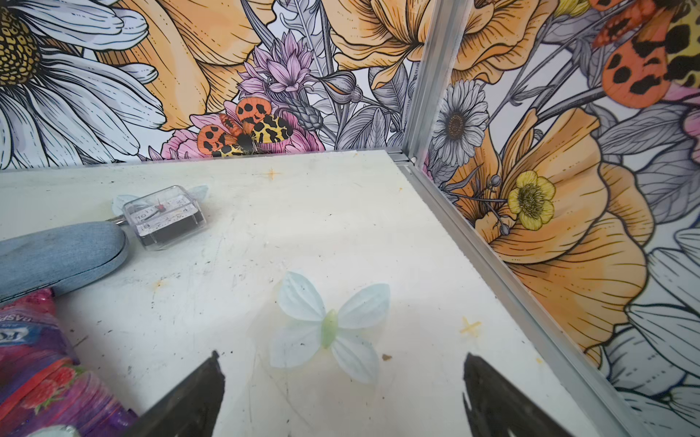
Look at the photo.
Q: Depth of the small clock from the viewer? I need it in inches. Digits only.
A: 9.7
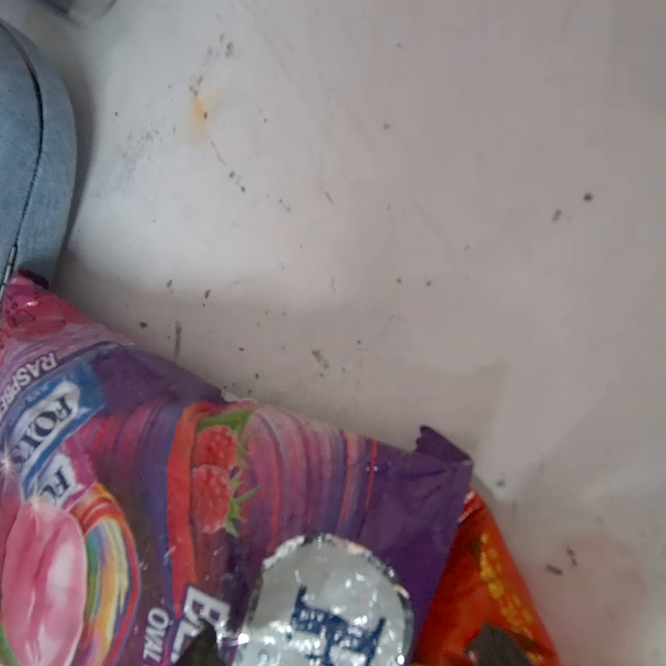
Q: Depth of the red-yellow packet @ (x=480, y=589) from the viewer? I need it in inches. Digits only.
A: 3.9
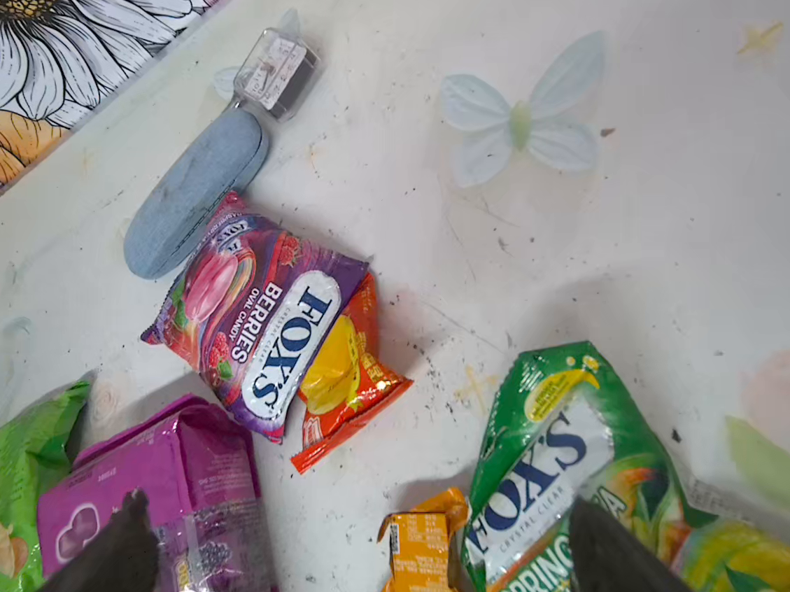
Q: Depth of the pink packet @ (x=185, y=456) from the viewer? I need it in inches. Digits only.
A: 10.8
